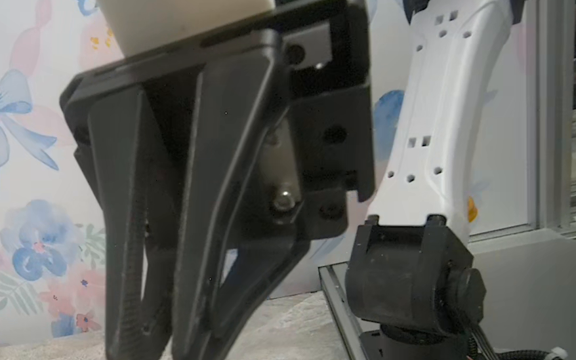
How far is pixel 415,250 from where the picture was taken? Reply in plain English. Close to 37.1 centimeters.
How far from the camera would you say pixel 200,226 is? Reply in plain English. It's 10.4 centimeters away.
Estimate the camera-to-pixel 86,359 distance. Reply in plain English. Roughly 54.9 centimeters from the viewpoint.
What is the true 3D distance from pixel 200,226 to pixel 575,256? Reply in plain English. They're about 62.2 centimeters apart.
